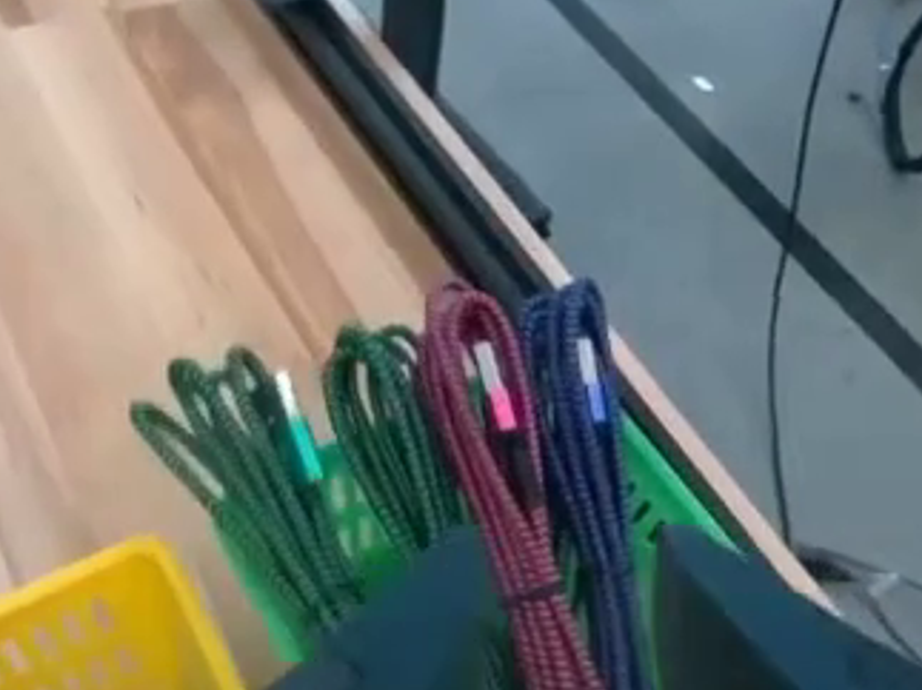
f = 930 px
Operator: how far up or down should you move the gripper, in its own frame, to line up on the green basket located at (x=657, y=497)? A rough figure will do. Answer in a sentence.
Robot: For the arm to point straight at the green basket located at (x=657, y=497), its up/down shift in the gripper's frame is 0.06 meters down.
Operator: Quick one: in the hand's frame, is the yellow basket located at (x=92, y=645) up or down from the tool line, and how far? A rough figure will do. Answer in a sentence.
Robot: Shift 0.08 meters down to line up.
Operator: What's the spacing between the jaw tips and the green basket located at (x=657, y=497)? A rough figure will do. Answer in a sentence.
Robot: The green basket located at (x=657, y=497) is 0.15 meters away.
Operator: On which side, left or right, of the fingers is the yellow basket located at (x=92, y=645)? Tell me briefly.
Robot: Left, that's it.
